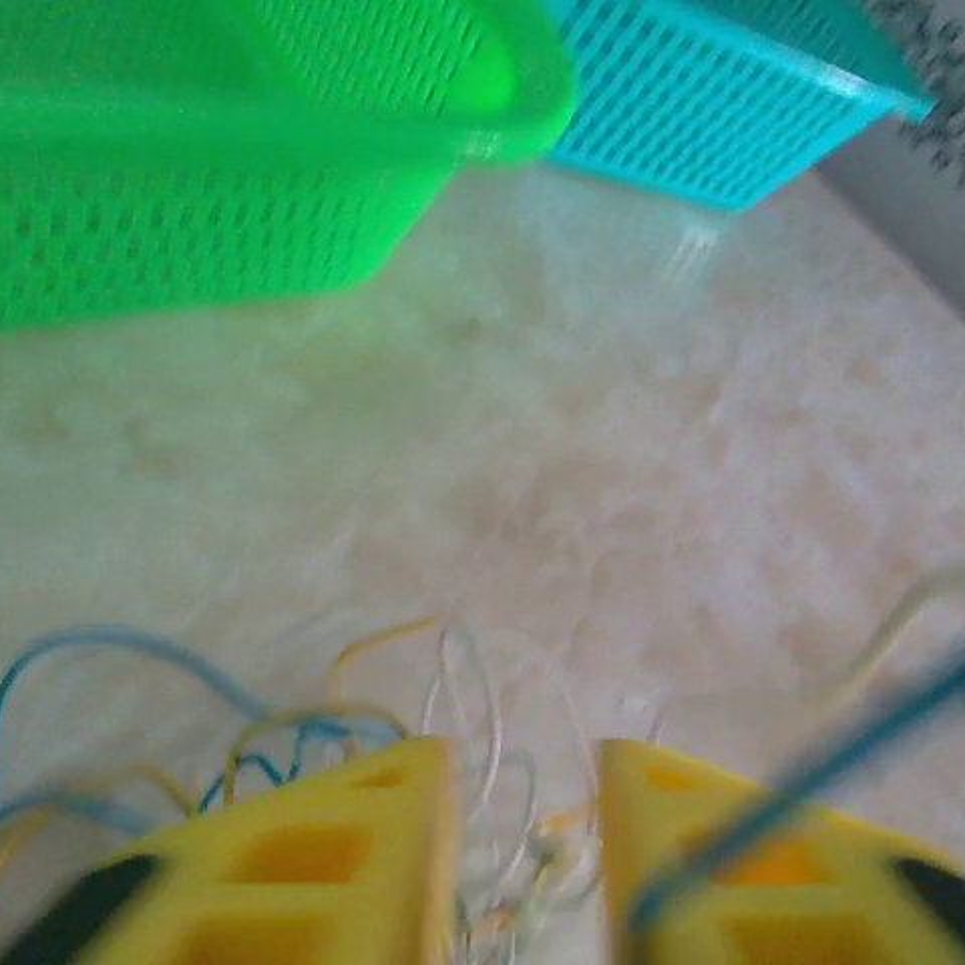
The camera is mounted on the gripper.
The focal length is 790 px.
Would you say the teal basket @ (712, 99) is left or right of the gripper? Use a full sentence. To bring the tool in line with the teal basket @ (712, 99), nudge it right.
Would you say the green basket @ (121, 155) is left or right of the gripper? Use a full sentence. To bring the tool in line with the green basket @ (121, 155), nudge it left.
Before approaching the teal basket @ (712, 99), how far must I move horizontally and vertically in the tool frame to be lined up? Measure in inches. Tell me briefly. You'd move 3.4 inches right and 2.9 inches up.
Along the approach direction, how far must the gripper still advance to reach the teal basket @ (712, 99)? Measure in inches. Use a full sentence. Only counting the approach direction, the teal basket @ (712, 99) is forward of the fingertip plane by 13.1 inches.
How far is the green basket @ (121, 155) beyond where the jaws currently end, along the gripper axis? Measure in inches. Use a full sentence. For the fingertips to be even with the green basket @ (121, 155), the arm must advance 3.6 inches.
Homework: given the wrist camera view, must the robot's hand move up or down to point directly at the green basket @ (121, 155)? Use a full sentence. In the gripper's camera frame, the direction toward the green basket @ (121, 155) is up.
